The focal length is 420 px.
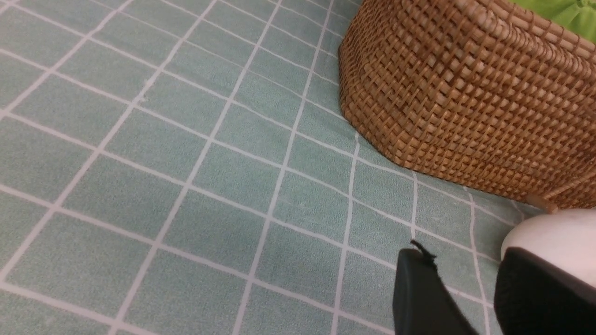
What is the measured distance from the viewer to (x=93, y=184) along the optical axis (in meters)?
0.210

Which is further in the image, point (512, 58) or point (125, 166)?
point (512, 58)

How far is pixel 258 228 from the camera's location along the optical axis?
231mm

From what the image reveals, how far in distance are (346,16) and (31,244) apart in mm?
368

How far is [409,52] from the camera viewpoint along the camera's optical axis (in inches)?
10.96

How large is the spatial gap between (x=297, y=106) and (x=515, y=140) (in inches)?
6.15

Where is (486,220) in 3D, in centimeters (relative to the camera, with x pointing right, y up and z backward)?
(13.9, -3.5, -31.5)

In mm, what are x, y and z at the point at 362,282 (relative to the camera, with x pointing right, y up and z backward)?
(35, -61, -235)

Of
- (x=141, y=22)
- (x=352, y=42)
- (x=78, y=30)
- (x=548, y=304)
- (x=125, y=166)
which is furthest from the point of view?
(x=352, y=42)

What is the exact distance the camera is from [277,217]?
24.0 centimetres

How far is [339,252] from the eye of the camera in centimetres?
24.2

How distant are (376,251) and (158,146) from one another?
14.2cm

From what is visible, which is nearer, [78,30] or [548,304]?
[548,304]

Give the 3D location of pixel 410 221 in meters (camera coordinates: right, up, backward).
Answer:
(0.074, -0.032, -0.282)

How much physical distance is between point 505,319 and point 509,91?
0.193 metres

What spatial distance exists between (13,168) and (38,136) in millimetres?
23

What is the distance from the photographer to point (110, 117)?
0.788ft

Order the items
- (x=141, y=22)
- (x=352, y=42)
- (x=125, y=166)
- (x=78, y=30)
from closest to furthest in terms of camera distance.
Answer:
(x=125, y=166), (x=78, y=30), (x=141, y=22), (x=352, y=42)

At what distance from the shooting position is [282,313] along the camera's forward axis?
0.204 metres

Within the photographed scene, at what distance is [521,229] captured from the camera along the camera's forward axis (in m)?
0.290

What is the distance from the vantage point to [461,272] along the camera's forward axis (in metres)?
0.270

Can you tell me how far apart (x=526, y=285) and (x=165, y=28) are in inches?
11.54
